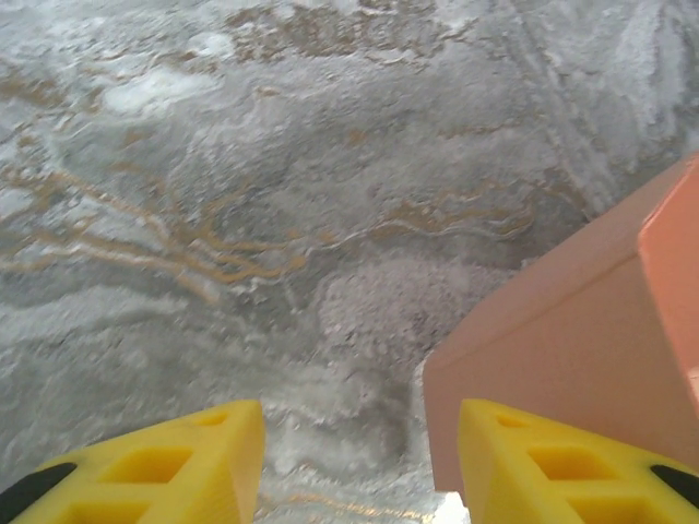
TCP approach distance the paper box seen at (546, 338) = 10mm.
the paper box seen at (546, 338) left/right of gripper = Right.
